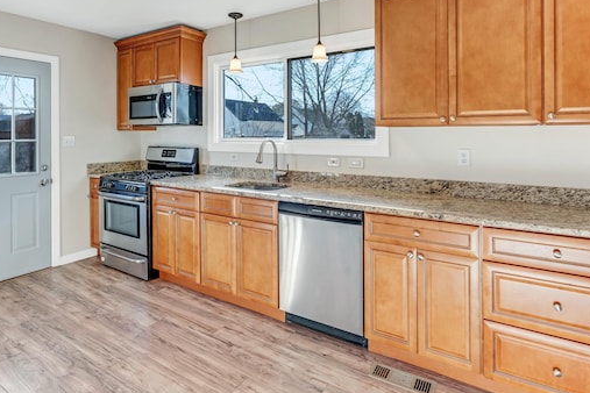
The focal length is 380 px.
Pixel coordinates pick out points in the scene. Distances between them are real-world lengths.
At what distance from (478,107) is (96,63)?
376 cm

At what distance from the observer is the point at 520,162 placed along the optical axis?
2.38m

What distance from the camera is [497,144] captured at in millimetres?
2437

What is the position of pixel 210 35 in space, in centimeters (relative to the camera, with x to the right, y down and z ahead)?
(-86, -163, 373)

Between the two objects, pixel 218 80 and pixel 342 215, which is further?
pixel 218 80

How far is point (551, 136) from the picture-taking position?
90.0 inches

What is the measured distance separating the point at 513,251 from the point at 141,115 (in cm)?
351

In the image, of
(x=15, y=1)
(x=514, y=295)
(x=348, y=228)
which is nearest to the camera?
(x=514, y=295)

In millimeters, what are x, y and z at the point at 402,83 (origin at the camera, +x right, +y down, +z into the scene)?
(674, -719, 2387)

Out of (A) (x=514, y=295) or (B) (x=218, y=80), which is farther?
(B) (x=218, y=80)

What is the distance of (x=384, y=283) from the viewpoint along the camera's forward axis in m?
2.24

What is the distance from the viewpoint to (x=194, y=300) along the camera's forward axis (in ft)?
10.1

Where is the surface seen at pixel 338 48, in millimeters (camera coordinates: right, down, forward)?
(343, -1191, 2991)

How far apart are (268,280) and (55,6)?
2.88 meters

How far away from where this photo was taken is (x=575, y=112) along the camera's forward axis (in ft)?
6.45

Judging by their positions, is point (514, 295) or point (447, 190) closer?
point (514, 295)

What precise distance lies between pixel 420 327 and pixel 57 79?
12.7 feet

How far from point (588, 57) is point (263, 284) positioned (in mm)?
2297

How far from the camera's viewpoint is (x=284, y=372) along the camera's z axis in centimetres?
217

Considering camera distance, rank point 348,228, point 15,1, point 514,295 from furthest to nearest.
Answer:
1. point 15,1
2. point 348,228
3. point 514,295

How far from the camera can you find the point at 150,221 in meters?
3.40

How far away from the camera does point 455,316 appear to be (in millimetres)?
2038

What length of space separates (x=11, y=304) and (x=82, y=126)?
184cm
